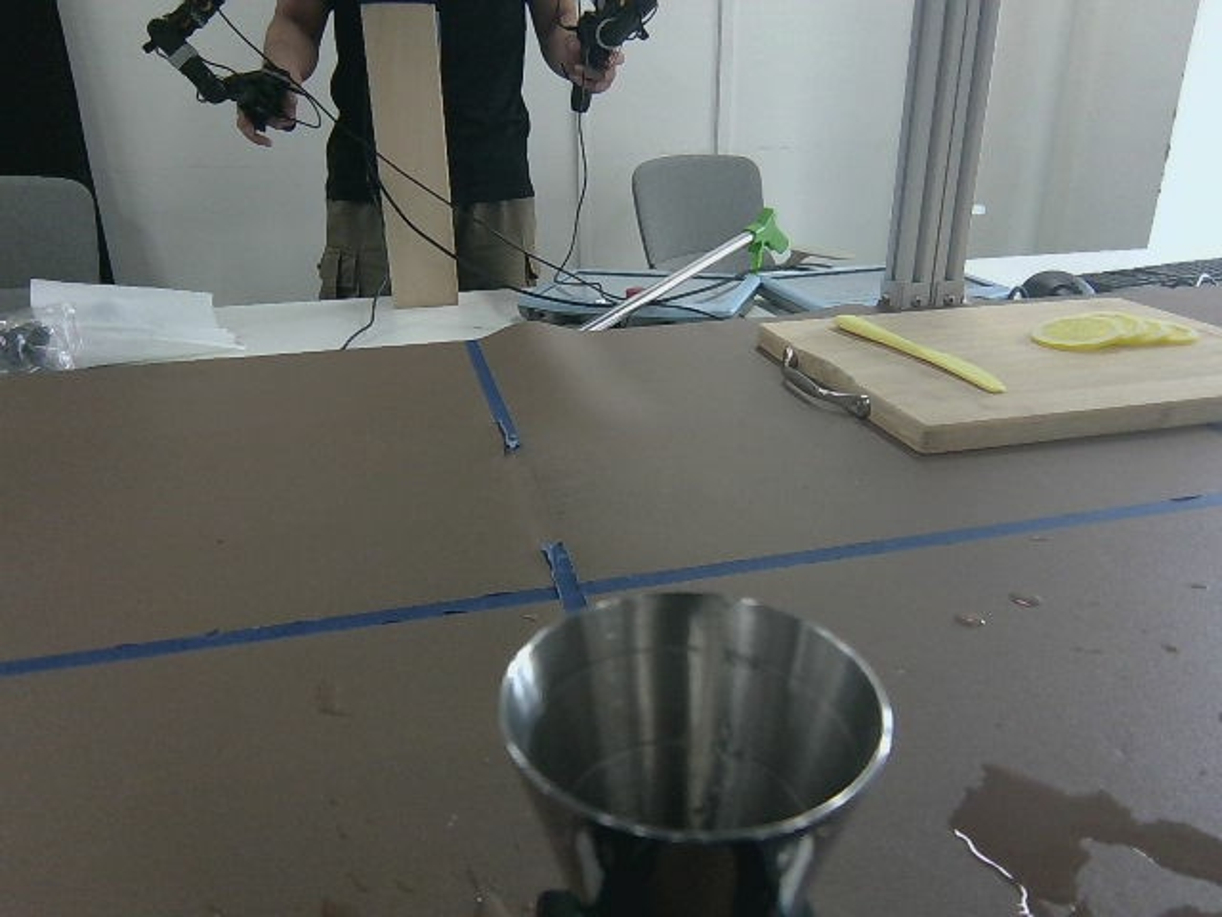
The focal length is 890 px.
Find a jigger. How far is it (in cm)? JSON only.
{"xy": [697, 736], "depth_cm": 19.1}
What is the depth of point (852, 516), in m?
0.417
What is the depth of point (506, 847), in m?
0.239
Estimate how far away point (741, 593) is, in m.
0.355
